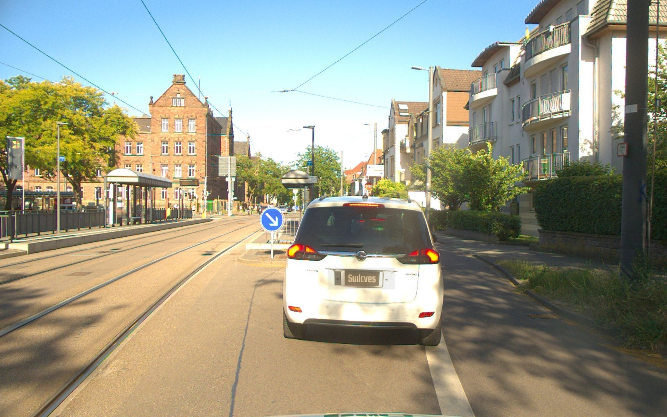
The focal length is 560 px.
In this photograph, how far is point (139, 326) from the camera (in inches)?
278

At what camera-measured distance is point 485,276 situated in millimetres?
13318

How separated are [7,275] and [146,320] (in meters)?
6.84

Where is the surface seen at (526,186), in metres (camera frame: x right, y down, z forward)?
(9.42, -0.90, 28.16)

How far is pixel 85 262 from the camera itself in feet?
49.5

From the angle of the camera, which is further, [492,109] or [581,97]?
[492,109]

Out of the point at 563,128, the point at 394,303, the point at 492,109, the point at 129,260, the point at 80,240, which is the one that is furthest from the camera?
the point at 492,109

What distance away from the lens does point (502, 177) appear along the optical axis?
1103 inches

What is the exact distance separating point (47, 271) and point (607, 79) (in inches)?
876

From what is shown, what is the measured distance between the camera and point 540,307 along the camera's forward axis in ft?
30.3

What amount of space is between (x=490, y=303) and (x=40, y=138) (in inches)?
2359

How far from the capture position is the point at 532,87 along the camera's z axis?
30.3m

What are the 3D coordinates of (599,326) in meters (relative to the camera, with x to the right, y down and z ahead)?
(3.51, 1.56, 7.56)

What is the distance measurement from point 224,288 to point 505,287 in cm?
563

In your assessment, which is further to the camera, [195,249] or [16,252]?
[195,249]

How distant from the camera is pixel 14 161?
43494mm

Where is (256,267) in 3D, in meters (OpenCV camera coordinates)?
(-2.14, 1.53, 14.58)

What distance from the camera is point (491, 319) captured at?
801cm

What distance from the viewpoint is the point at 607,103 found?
23924 mm

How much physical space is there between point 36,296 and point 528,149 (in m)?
26.5

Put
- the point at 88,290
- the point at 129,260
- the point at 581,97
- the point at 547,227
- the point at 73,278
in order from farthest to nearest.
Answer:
the point at 581,97
the point at 547,227
the point at 129,260
the point at 73,278
the point at 88,290

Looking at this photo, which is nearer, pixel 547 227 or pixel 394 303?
pixel 394 303

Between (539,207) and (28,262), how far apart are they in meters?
15.8
